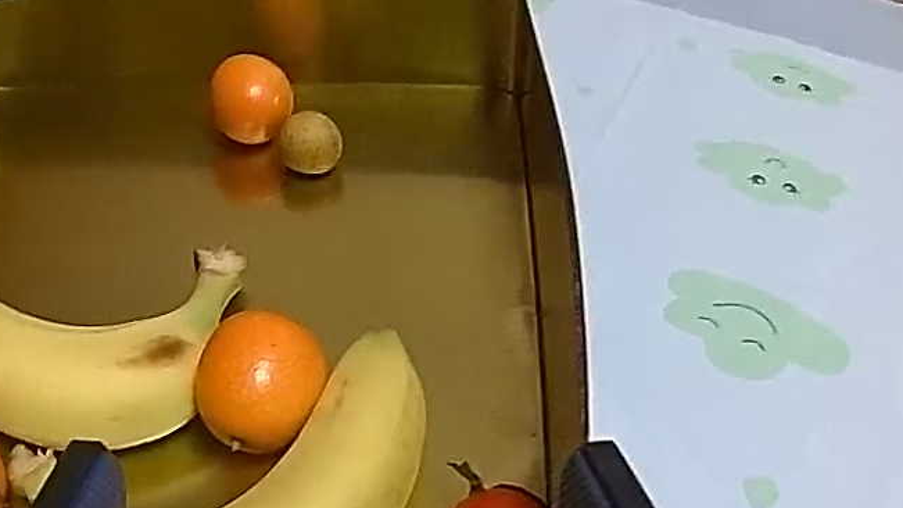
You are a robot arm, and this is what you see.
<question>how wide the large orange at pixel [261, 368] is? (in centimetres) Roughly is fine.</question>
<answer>About 3 centimetres across.</answer>
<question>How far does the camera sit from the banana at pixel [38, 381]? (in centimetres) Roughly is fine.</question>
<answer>22 centimetres from the camera.</answer>
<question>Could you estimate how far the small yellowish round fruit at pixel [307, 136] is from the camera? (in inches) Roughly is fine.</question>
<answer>The depth is 13 inches.</answer>
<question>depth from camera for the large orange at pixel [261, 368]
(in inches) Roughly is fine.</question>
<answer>Its depth is about 9 inches.</answer>
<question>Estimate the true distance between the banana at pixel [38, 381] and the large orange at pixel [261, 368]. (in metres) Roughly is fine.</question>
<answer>The distance is about 0.06 metres.</answer>
